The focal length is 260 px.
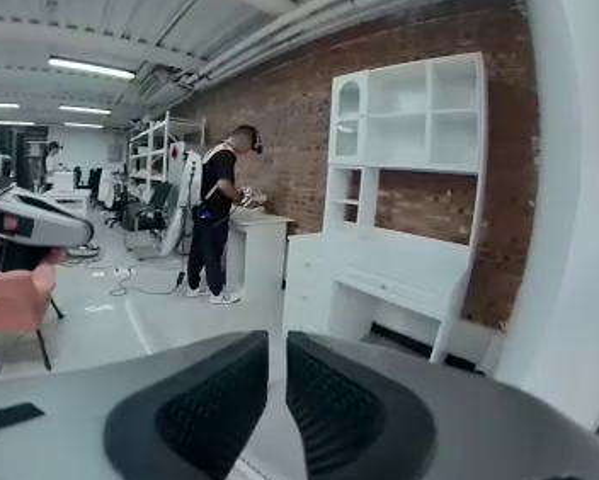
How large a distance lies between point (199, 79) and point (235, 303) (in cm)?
300.4

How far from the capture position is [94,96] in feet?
11.457

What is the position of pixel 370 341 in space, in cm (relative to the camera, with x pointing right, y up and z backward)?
(52.9, -76.2, -186.1)

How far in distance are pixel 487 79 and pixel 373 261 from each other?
1.336 meters

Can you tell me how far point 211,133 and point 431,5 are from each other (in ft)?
10.182

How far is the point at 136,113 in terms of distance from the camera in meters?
4.176

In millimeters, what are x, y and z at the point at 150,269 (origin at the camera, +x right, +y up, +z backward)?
(-1619, -359, -2542)

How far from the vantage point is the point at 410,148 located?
1.561 meters

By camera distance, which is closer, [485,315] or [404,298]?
[404,298]

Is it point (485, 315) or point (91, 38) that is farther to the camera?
point (91, 38)

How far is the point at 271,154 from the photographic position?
8.534 feet

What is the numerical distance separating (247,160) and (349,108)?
1.597 m

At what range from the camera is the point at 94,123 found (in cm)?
372.6

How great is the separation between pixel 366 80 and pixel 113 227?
4.483 m

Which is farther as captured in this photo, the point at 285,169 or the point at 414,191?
the point at 285,169

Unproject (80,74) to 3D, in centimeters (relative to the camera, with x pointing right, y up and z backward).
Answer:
(-348.4, 256.8, -270.8)

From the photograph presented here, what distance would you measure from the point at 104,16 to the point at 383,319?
13.309 feet

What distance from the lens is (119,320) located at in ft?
5.282

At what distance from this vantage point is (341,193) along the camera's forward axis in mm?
1907

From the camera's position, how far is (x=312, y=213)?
2.326 meters

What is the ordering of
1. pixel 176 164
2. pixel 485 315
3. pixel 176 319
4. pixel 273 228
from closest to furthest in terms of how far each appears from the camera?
pixel 485 315 → pixel 176 319 → pixel 273 228 → pixel 176 164

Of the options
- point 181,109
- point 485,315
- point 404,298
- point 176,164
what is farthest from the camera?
point 181,109

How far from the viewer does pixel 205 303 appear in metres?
2.087
